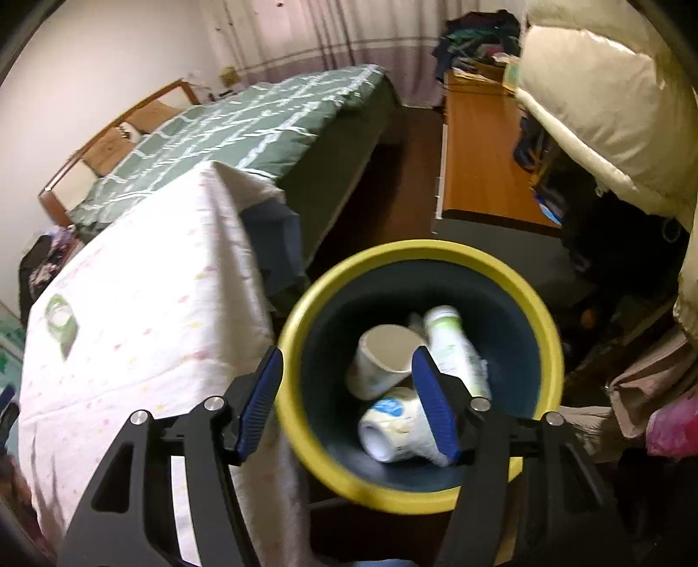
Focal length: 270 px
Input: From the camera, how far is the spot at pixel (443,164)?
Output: 0.590 meters
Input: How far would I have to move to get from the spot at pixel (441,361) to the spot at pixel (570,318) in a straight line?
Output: 0.483 meters
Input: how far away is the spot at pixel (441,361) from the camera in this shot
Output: 0.247 meters
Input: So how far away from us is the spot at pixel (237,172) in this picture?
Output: 0.358 meters
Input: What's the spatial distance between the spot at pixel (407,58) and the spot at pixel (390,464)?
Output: 2.856 meters
